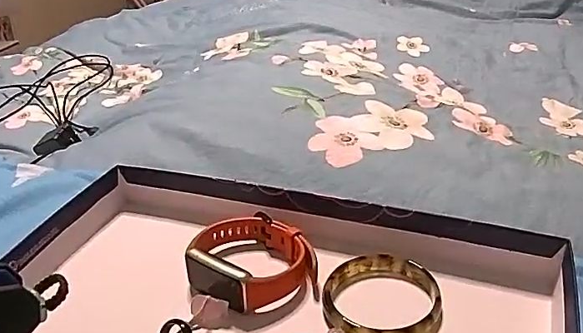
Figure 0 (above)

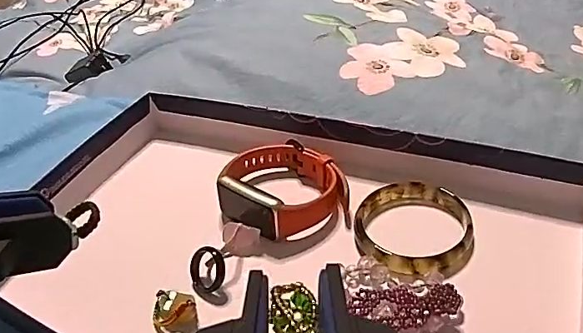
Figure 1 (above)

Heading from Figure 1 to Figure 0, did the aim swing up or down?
Up.
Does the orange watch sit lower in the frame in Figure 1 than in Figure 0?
No.
